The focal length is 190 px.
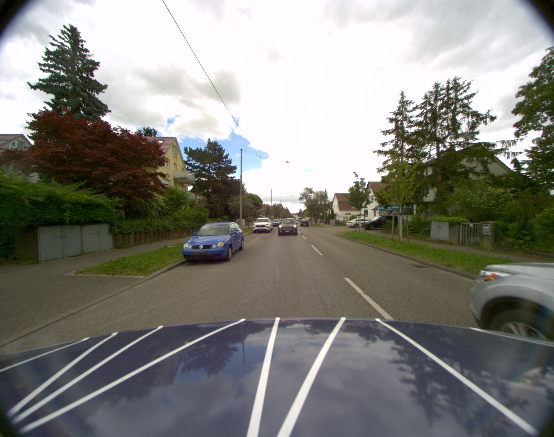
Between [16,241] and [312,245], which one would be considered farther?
[312,245]

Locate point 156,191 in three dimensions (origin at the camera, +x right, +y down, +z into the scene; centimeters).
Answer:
(-711, -172, 1136)

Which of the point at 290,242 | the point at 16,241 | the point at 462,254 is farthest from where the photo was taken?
the point at 290,242

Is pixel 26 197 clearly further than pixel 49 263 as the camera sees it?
No

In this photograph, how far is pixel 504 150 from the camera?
15275 millimetres

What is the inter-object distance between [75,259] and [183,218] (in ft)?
28.8

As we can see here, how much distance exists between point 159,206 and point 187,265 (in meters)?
11.9

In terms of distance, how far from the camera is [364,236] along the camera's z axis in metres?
14.9

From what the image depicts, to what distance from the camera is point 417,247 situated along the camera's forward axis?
992 centimetres

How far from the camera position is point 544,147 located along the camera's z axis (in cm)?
1512

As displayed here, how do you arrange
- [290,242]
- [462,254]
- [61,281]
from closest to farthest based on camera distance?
[61,281] → [462,254] → [290,242]

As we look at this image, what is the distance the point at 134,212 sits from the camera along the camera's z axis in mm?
14184

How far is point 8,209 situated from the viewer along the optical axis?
19.2ft

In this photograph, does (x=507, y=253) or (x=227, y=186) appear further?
(x=227, y=186)

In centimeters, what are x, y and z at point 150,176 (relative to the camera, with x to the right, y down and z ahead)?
(-802, -277, 1221)

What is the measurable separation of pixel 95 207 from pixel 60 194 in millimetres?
1071

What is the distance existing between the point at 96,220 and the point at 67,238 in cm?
108

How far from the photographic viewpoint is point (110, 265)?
21.6 feet

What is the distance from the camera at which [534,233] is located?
7.59m

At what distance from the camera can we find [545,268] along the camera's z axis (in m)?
6.21

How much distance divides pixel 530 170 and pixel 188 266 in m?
31.2

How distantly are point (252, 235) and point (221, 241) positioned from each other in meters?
12.9

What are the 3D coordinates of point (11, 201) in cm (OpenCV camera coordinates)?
(-800, -57, 583)
